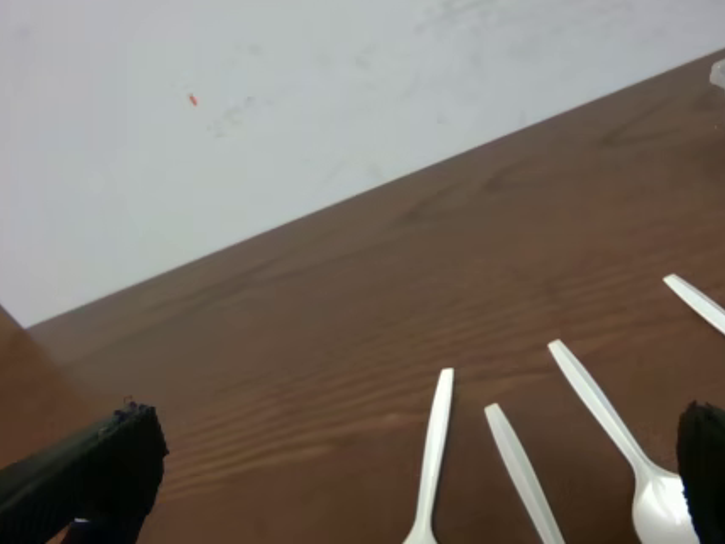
Query: left or right: which way must the white plastic utensil at column 517, row 461 shift to be centred horizontally in the frame?
Result: left
Query: Advancing 20 centimetres: do the gripper fingertips stop short of the white plastic utensil at column 517, row 461?
Result: Nope.
